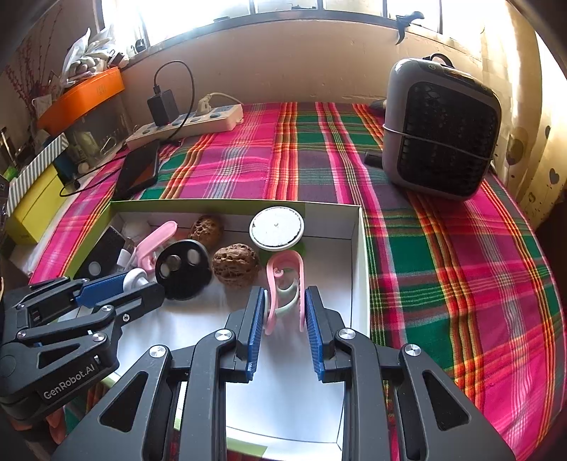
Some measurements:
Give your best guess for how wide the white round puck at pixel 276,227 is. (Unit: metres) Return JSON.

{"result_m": 0.034}

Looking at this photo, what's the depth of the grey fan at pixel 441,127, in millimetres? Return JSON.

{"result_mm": 127}

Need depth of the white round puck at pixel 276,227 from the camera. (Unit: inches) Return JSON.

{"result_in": 5.2}

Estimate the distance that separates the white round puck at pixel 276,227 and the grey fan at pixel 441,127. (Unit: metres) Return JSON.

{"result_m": 0.161}

